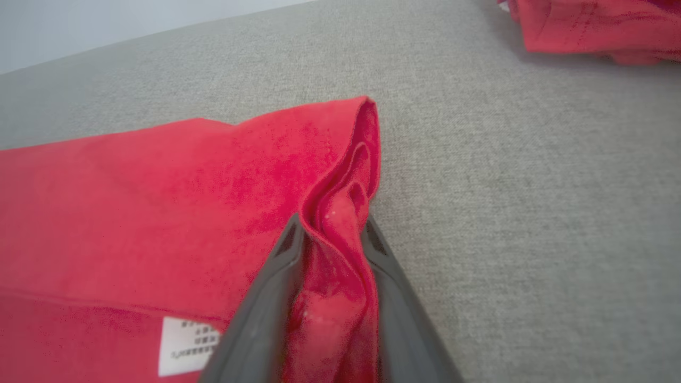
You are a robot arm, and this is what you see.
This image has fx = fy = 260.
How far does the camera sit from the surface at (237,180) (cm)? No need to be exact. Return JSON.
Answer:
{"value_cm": 12}
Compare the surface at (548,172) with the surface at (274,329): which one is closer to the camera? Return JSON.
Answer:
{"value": "surface at (274,329)"}
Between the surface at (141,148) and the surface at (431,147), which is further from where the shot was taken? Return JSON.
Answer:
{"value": "surface at (141,148)"}
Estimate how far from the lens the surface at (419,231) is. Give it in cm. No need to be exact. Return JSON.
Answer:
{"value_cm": 10}
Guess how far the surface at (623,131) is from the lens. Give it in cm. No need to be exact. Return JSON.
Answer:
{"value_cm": 11}
